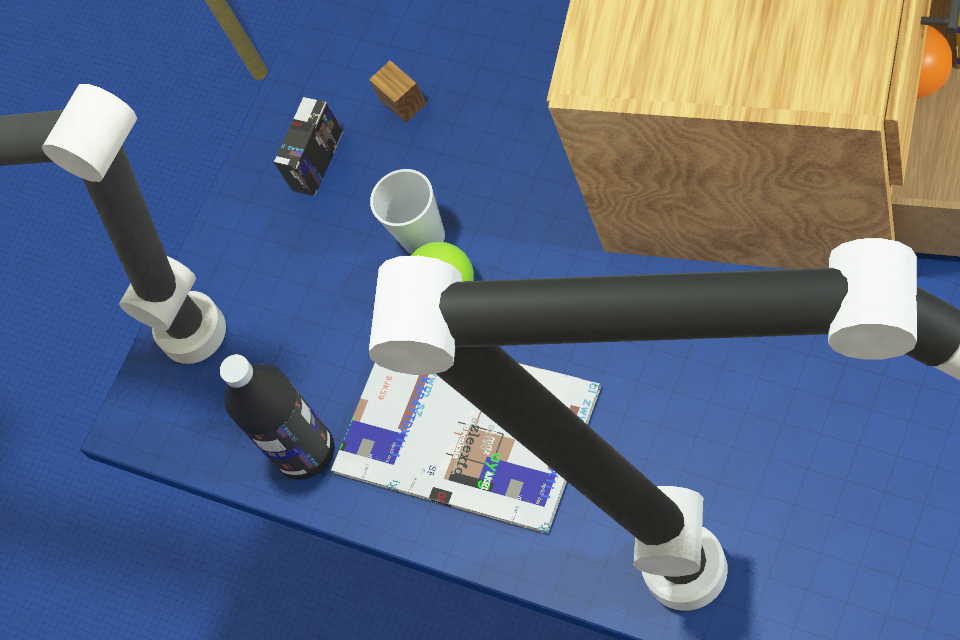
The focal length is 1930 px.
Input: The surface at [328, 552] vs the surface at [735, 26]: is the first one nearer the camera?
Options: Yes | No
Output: No
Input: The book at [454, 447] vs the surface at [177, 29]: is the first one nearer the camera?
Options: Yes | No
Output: Yes
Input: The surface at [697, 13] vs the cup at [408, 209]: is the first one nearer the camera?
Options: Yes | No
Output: Yes
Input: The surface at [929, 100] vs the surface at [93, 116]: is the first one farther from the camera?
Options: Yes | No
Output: Yes
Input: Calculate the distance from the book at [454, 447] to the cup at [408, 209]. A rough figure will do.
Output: 1 ft
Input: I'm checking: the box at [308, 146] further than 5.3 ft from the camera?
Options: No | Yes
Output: Yes
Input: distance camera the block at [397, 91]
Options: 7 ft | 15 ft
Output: 7 ft
